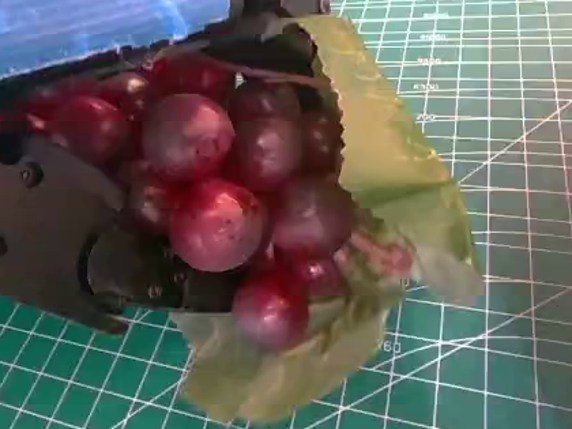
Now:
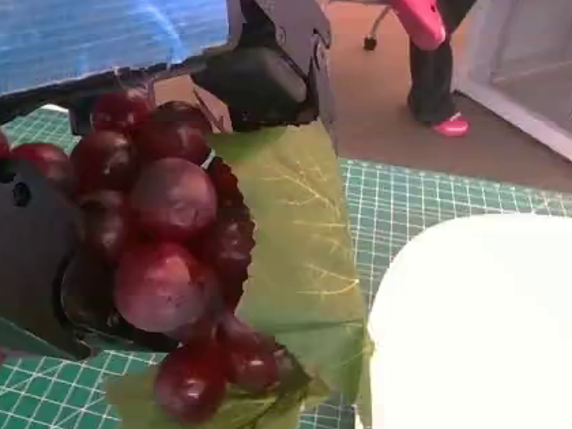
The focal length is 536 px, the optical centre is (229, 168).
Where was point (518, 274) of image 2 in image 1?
out of view
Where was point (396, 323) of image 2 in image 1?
out of view
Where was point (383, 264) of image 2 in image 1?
[567, 26]
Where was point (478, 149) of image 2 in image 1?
out of view
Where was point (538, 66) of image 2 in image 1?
out of view
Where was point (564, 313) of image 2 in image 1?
out of view
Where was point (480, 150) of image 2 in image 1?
out of view
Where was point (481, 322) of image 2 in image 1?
out of view
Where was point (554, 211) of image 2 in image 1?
out of view
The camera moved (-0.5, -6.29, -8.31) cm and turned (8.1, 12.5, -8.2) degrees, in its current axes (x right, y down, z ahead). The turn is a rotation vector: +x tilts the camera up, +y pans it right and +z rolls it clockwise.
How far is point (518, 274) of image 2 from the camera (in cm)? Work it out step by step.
Match in image 1: out of view, so can't triangulate
Estimated depth ~ 24.6 cm
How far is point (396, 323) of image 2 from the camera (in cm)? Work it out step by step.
Match in image 1: out of view, so can't triangulate
Estimated depth ~ 20.7 cm
